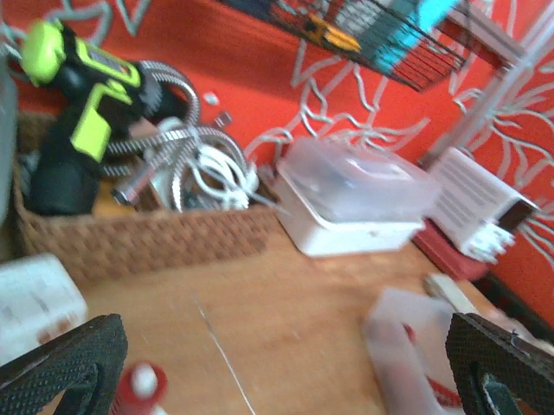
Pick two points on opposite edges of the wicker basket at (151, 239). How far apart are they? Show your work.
Physical size ≈ 23.1 cm
Edge pixels: (17, 219), (244, 256)
Apparent size = sqrt((244 - 17)^2 + (256 - 219)^2) = 230 px
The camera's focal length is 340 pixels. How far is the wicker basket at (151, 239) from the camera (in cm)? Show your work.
Distance from the camera = focal length * physical size / apparent size = 340 * 23.1 / 230 = 34.1 cm
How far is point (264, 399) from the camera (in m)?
0.307
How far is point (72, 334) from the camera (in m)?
0.077
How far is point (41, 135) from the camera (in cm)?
37.1
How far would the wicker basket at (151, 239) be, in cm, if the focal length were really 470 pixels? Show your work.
Distance from the camera = focal length * physical size / apparent size = 470 * 23.1 / 230 = 47.2 cm
